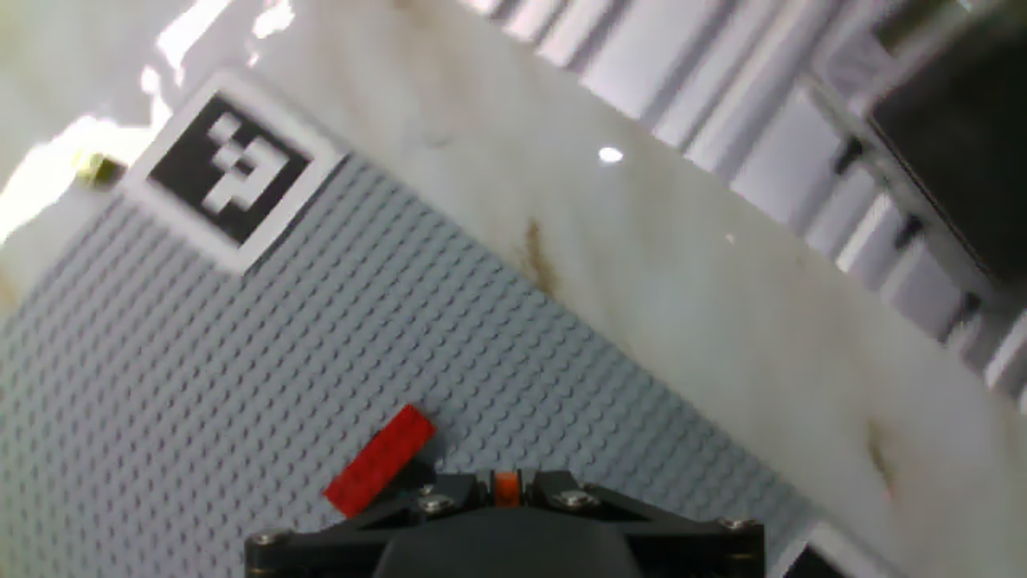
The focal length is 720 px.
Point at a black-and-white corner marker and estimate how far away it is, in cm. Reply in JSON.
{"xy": [236, 162], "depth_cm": 29.4}
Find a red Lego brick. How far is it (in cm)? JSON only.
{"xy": [393, 447], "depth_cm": 28.9}
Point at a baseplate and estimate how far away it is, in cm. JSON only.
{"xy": [204, 384], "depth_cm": 29.1}
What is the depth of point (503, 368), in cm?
30.2
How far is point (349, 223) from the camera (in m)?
0.298
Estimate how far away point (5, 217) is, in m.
0.286
